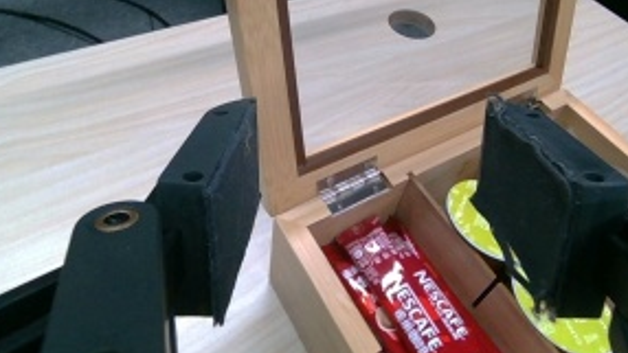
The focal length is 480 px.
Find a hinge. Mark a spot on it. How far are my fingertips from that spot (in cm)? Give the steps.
Where the fingertips would meet: at (372, 145), depth ≈ 11.4 cm
Hinge: at (352, 185), depth ≈ 25.5 cm
Ahead = object depth - fingertip depth = 25.5 - 11.4 = 14.1 cm
Right of the fingertips ≈ 0.2 cm
Down from the fingertips ≈ 3.0 cm
Total distance = √(ahead² + right² + down²) = √(14.1² + 0.2² + 3.0²) = 14.4 cm
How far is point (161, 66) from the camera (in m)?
0.41
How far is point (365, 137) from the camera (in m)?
0.26
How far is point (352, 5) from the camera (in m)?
0.22
